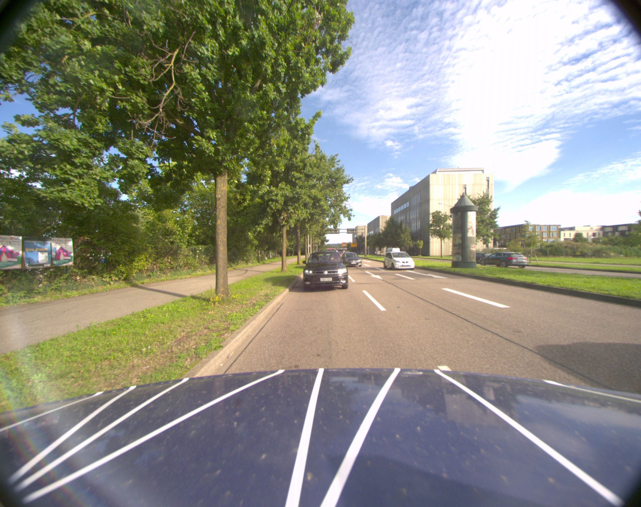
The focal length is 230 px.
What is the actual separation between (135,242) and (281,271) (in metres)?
10.1

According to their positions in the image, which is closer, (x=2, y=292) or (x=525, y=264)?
(x=2, y=292)

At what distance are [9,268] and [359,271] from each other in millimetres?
16703

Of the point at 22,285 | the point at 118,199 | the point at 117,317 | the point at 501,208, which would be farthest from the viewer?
the point at 501,208

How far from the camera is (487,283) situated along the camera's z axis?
34.3ft

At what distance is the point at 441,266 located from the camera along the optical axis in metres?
18.5

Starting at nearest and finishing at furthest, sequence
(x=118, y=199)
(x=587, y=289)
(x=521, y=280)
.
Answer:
1. (x=118, y=199)
2. (x=587, y=289)
3. (x=521, y=280)

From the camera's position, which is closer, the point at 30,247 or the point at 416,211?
the point at 30,247

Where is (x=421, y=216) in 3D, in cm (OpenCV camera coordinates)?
(3128, -1245, 7097)

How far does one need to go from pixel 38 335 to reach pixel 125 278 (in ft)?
17.0

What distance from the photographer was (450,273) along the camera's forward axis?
13.8 meters

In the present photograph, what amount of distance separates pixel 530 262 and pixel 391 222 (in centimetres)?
5758

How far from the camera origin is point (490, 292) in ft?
28.0

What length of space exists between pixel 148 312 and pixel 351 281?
950cm

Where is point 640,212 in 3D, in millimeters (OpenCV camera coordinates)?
(22742, -3095, 16084)

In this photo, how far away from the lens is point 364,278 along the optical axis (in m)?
13.9

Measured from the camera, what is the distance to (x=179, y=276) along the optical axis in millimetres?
12309

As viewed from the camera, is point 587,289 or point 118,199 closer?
point 118,199

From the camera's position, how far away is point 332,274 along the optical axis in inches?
352

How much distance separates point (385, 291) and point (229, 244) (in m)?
15.7

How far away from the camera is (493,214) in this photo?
34.3 metres

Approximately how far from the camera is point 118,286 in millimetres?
8782

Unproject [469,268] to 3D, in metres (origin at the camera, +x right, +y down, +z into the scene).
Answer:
(10.14, 0.85, 15.39)
